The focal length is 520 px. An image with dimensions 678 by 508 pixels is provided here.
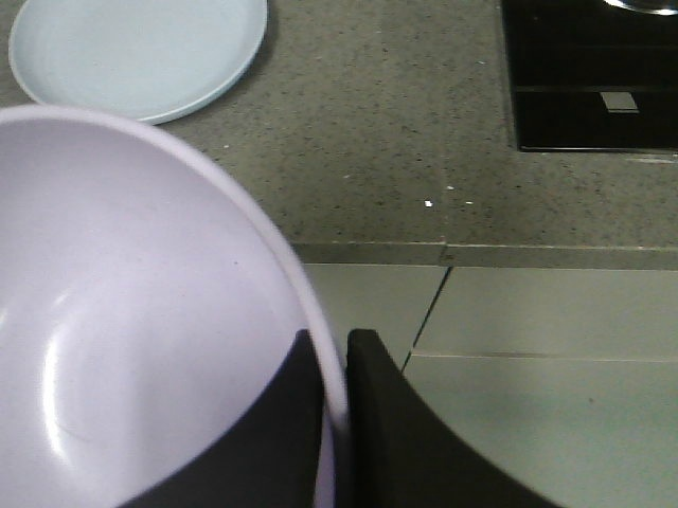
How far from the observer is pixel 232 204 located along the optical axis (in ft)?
0.443

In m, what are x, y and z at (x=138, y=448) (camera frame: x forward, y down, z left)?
(0.155, 0.062, 0.059)

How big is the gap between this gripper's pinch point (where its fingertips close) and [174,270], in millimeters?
62

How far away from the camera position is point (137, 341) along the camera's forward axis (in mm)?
158

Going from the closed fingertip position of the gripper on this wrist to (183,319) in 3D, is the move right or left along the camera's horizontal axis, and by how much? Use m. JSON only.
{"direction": "left", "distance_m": 0.046}

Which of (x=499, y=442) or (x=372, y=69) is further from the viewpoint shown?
(x=499, y=442)

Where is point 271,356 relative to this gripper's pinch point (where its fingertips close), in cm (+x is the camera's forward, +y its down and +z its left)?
(2.3, 0.3, 1.9)

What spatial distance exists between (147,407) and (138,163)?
0.073m

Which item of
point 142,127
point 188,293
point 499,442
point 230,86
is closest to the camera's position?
point 142,127

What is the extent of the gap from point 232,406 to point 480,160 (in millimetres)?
338

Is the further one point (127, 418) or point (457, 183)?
point (457, 183)

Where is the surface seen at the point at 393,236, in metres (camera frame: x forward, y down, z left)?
(0.404, 0.001, -0.041)

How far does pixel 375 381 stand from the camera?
92mm

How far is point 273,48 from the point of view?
0.492 metres

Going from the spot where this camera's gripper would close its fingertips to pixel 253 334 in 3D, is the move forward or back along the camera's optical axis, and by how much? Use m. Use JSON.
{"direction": "forward", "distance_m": 0.026}

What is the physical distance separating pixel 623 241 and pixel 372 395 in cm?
37.5

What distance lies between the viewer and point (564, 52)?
1.561 ft

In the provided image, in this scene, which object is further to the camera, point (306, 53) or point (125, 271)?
point (306, 53)

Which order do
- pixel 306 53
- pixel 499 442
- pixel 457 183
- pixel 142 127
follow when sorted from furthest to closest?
pixel 499 442, pixel 306 53, pixel 457 183, pixel 142 127

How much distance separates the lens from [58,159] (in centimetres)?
13.2

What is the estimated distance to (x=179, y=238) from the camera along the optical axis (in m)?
0.149

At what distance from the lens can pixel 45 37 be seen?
47.8 cm

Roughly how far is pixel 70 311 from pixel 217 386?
0.052 meters

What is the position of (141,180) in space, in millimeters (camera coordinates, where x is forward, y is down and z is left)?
(138, -14, 52)

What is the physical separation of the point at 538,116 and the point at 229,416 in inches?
15.27

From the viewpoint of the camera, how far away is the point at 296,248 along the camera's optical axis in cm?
40.8

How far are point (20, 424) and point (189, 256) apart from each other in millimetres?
71
